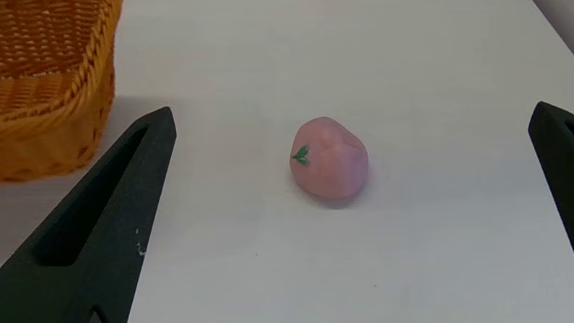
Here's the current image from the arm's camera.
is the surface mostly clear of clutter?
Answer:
yes, there's very little on it.
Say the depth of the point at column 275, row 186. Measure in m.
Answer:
about 0.353 meters
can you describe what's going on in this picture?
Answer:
a pinkish, rounded object that looks like a toy fruit sits on a plain white surface. part of an orange woven basket shows in the top left corner. dark gripper fingers poke in from the left and right edges.
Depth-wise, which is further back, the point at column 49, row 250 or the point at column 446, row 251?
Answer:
the point at column 446, row 251
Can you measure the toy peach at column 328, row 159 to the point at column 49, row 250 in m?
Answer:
about 0.236 meters
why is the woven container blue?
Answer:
it's not blue, it's orange.
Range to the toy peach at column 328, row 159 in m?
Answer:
about 0.307 meters
